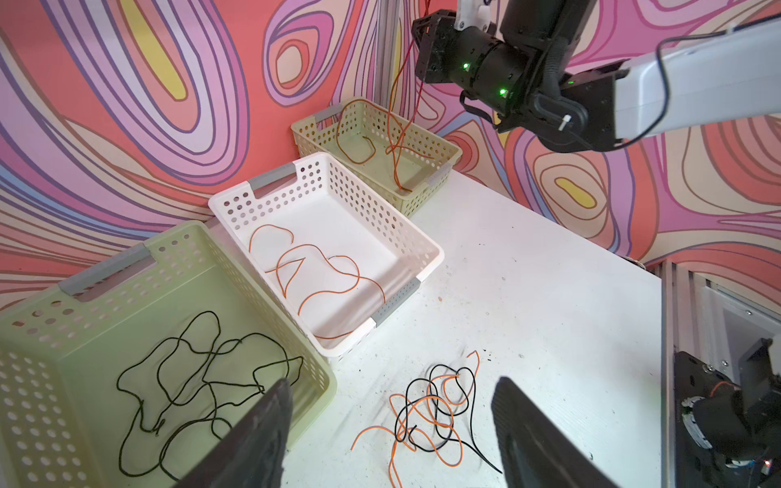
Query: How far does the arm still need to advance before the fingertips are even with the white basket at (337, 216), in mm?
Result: roughly 418 millimeters
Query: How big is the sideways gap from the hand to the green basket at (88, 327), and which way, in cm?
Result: left: 36.5 centimeters
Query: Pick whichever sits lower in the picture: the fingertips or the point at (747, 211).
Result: the fingertips
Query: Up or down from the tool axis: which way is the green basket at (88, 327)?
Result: down
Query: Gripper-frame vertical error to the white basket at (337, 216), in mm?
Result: down: 106 millimeters
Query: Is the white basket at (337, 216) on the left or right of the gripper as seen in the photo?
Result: left
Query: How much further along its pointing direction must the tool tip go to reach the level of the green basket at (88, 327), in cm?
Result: roughly 19.3 centimeters
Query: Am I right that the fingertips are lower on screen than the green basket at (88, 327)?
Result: yes
